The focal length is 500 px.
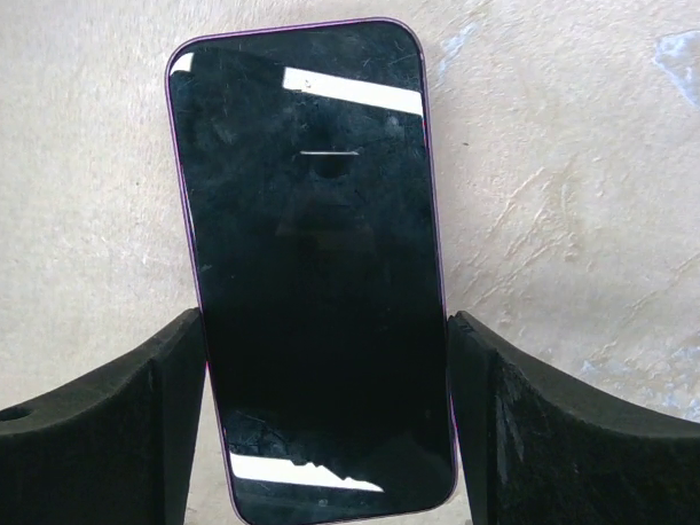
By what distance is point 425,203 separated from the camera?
13.9cm

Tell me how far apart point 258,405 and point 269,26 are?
0.119m

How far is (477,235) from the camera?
7.16 inches

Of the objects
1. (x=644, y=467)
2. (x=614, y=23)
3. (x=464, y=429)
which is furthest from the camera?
(x=614, y=23)

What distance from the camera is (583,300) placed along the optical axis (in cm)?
19.0

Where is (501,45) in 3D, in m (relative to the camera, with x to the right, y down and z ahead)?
(0.049, -0.070, 0.163)

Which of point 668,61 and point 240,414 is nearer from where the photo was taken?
point 240,414

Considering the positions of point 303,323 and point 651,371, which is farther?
point 651,371

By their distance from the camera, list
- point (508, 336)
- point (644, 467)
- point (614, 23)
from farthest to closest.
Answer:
point (508, 336)
point (614, 23)
point (644, 467)

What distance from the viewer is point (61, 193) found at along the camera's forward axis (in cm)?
17.7

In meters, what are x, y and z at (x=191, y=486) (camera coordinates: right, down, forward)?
(-0.071, 0.100, 0.217)

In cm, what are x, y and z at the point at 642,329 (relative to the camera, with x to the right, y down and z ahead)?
(11.2, 2.6, 19.3)

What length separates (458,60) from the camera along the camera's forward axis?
0.538ft

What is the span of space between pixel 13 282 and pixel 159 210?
0.222ft

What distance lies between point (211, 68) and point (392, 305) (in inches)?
3.17

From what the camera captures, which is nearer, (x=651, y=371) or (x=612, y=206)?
(x=612, y=206)

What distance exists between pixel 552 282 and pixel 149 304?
0.154 meters

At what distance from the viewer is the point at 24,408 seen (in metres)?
0.078

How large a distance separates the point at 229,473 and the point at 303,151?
0.097 meters

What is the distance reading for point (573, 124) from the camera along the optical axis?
0.170 metres

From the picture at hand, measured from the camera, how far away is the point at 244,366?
14.2cm

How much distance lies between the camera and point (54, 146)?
172 mm
